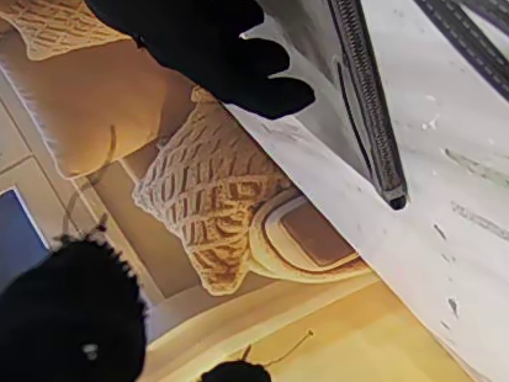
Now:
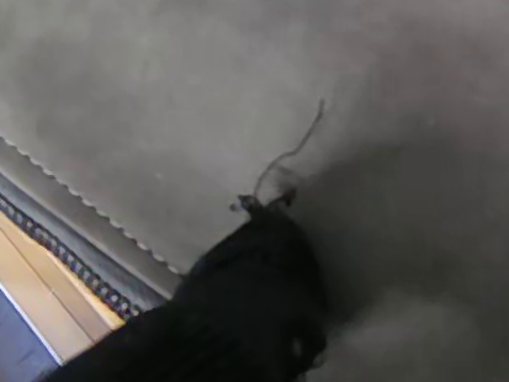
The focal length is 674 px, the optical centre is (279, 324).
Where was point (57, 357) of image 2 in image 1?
hidden
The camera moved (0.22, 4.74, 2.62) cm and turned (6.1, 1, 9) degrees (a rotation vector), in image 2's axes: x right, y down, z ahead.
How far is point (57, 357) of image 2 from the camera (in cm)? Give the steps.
Same point in image 1: hidden, so can't triangulate
Depth ≈ 65.5 cm
